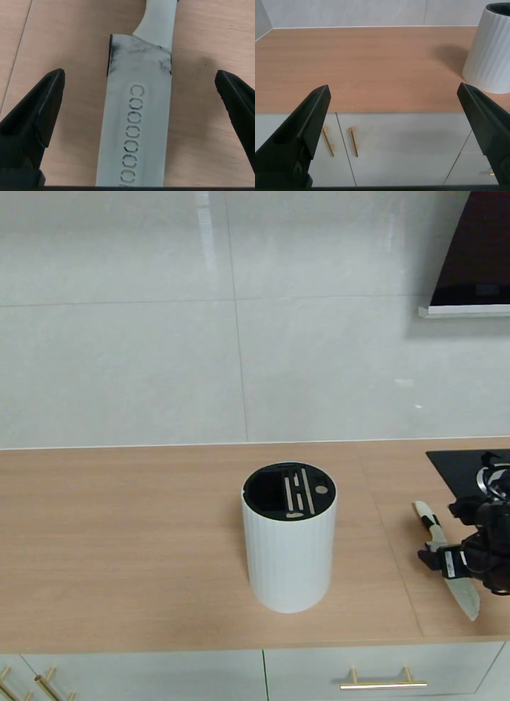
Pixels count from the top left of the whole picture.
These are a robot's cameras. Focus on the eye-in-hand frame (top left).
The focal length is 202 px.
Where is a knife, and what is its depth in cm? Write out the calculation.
Pixel: (139, 80)
Opposite edges: (107, 74), (171, 81)
Size in pixels = sqrt((171 - 107)^2 + (81 - 74)^2) = 64 px
True size ≈ 4.1 cm
Depth = focal length * true size / size in pixels = 202 * 4.1 / 64 = 12.9 cm
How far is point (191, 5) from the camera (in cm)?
15.6
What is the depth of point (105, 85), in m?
0.139
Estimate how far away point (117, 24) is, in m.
0.152
